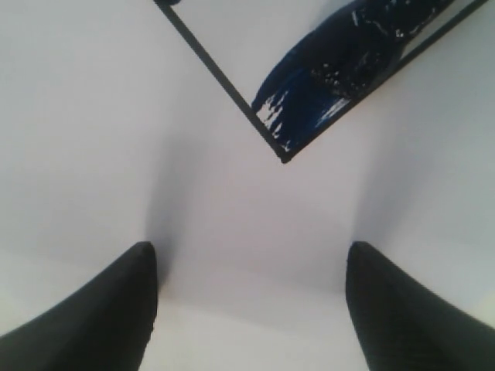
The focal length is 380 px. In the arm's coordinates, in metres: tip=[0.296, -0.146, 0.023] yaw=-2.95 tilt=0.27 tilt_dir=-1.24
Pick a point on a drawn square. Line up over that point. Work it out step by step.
Drawn square: pixel (332, 77)
Where the gripper would land: (252, 258)
Error right in the image ≈ 0.025 m
Error up in the image ≈ 0.059 m
Image right, in the arm's axes = (cos(yaw), sin(yaw)) = (cos(-2.95), sin(-2.95)) = (-0.982, -0.190)
Image up, in the arm's axes = (-sin(yaw), cos(yaw)) = (0.190, -0.982)
Move = error right × image right + error up × image up = 0.025 × (-0.982, -0.190) + 0.059 × (0.190, -0.982) = (-0.013, -0.063) m
Goal = tip + move = (0.296, -0.146) + (-0.013, -0.063) = (0.283, -0.209) m
Distance to move = √((-0.013)² + (-0.063)²) = 0.064 m
Lined up before moving (within 0.02 m)? 0.064 ≥ 0.02, so no
